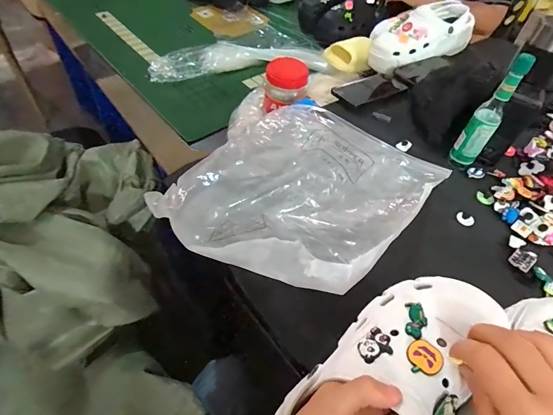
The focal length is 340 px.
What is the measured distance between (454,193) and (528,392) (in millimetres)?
378

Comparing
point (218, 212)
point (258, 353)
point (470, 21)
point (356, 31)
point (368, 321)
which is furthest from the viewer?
point (356, 31)

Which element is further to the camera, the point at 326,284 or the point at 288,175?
the point at 288,175

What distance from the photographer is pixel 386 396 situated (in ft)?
0.84

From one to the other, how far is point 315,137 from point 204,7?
766 mm

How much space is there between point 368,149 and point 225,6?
2.643 ft

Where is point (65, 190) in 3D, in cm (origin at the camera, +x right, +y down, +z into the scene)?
(-44.3, -3.7, 71.9)

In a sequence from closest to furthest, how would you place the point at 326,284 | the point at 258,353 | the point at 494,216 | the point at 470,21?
the point at 326,284 → the point at 494,216 → the point at 258,353 → the point at 470,21

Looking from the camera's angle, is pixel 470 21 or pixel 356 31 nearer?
pixel 470 21

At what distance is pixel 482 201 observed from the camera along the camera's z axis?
536 millimetres

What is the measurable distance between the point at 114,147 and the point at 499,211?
79.2 cm

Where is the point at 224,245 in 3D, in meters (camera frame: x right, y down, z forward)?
(-0.064, 0.046, 0.421)

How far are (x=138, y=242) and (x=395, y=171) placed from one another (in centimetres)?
55.0

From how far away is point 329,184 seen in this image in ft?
1.65

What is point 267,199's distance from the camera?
0.46 meters

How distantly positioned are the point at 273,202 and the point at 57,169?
536 millimetres

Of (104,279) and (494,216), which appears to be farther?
(104,279)

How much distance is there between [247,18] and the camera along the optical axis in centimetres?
111.1

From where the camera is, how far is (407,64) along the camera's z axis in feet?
2.64

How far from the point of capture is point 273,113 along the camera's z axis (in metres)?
0.62

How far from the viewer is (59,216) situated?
2.208ft

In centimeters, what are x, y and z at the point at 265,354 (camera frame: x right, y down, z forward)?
(-2.1, 28.2, 65.5)

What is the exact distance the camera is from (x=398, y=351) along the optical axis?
0.937ft
